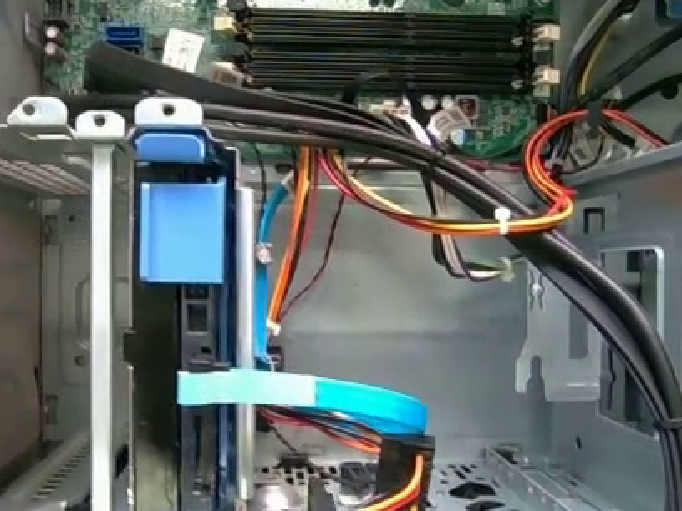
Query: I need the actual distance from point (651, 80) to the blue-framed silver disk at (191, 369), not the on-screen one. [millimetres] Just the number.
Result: 290
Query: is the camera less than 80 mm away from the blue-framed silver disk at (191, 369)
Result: Nope.
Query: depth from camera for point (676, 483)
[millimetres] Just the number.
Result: 205
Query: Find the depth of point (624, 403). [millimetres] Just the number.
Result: 337
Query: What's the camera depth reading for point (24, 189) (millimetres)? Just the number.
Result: 280
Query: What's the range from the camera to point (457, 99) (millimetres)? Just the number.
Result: 321
